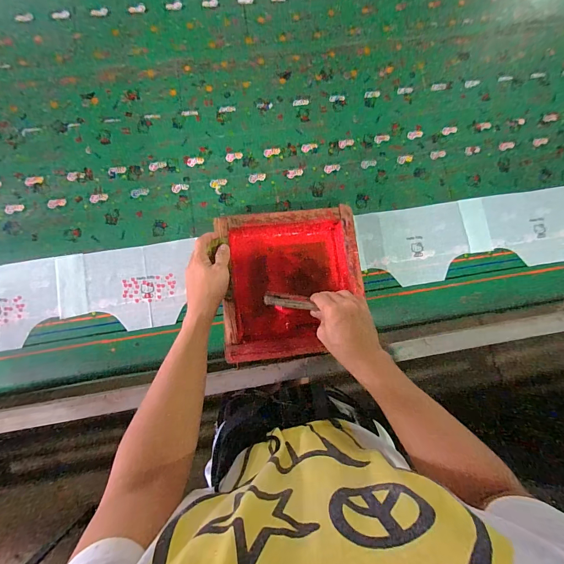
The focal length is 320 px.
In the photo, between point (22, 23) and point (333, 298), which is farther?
point (22, 23)

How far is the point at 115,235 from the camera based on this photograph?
59.7 centimetres

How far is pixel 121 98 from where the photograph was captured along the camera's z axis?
0.628 meters

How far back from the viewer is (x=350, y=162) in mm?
644

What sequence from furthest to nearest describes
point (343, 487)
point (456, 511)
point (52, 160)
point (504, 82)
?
point (504, 82)
point (52, 160)
point (343, 487)
point (456, 511)

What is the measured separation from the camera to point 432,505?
0.909ft

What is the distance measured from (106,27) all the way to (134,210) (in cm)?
39.7

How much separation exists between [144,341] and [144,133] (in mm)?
404

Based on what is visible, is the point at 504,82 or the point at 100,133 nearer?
the point at 100,133

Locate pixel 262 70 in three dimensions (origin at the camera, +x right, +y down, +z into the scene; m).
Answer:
(-0.039, -0.439, 0.658)

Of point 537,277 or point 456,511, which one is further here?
point 537,277

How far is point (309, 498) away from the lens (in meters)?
0.304

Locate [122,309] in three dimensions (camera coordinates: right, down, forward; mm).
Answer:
(-291, 50, 581)

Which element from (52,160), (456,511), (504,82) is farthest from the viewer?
(504,82)

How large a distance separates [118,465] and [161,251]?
35.5 cm

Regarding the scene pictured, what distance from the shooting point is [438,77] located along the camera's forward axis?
0.674 meters

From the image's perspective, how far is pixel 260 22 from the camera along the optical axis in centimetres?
67.2

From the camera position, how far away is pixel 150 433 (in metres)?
0.377

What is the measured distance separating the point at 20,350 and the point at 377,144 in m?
0.770

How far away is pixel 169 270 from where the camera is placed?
1.952 feet

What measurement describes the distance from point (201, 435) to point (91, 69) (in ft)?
2.416

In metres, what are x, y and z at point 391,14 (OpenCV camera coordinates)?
(0.238, -0.583, 0.691)

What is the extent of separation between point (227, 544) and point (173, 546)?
5.8cm
